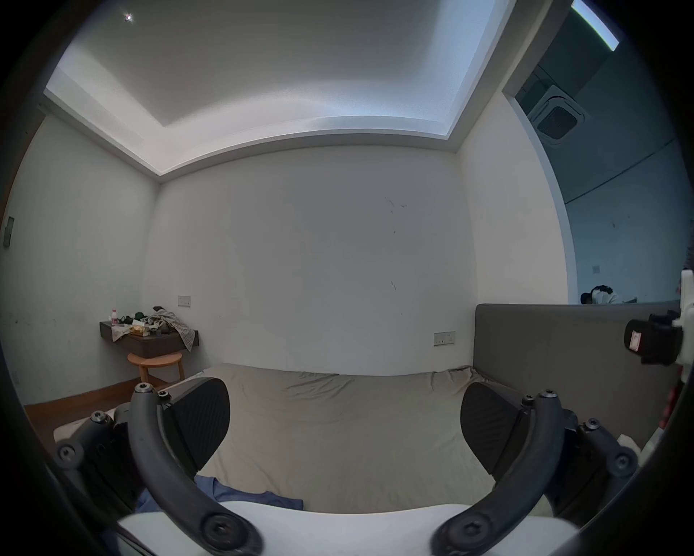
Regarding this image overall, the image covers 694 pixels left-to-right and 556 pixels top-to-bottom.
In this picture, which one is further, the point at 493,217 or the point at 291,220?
the point at 291,220

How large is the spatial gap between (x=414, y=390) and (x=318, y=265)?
1.054 m

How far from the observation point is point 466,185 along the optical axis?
1463 mm

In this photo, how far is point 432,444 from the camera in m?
0.571

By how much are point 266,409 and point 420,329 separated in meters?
1.111

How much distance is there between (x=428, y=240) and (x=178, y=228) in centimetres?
231.4

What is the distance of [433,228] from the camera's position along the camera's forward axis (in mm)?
1455

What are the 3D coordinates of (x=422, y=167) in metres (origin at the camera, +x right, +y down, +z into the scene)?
(0.640, -0.946, 1.512)

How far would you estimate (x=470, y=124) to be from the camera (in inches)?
44.60

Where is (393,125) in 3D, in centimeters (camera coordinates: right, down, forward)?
(41.1, -137.0, 147.7)

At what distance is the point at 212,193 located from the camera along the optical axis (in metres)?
1.585

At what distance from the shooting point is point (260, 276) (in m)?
1.480

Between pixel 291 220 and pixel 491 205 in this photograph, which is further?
pixel 291 220

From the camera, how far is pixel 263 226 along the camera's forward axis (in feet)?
4.992

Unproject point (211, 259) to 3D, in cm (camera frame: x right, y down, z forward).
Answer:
(-116.5, -17.0, 151.5)

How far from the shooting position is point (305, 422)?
0.763 m

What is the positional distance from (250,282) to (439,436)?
1.535 metres

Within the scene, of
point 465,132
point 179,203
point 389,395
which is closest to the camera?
point 389,395

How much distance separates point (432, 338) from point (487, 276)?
0.610 meters

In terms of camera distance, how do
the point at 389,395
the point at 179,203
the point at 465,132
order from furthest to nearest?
the point at 179,203
the point at 465,132
the point at 389,395

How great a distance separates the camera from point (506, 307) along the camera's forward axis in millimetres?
972

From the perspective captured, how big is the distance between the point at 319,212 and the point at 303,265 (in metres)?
0.429

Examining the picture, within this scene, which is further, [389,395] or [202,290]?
[202,290]
